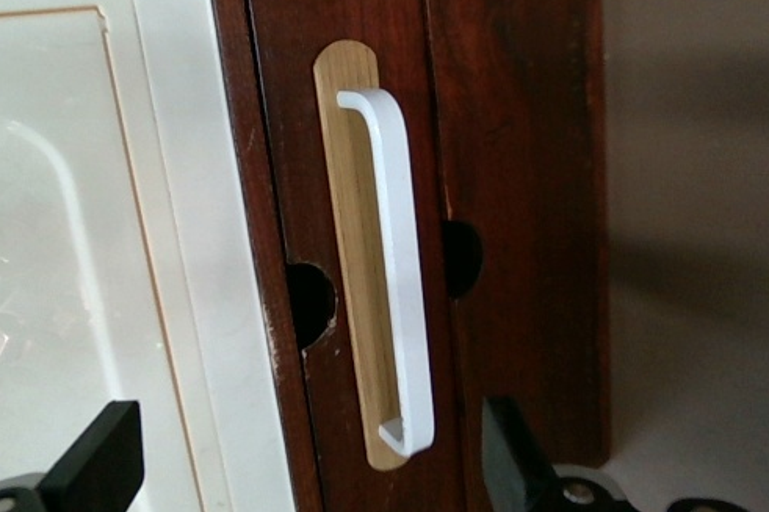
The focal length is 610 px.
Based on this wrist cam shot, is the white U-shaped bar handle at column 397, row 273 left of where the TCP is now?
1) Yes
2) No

2

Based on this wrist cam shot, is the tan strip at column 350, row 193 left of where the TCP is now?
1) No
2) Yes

1

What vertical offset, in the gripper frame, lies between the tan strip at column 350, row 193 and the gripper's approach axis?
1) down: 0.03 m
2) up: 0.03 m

2

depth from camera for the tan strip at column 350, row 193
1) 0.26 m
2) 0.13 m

1

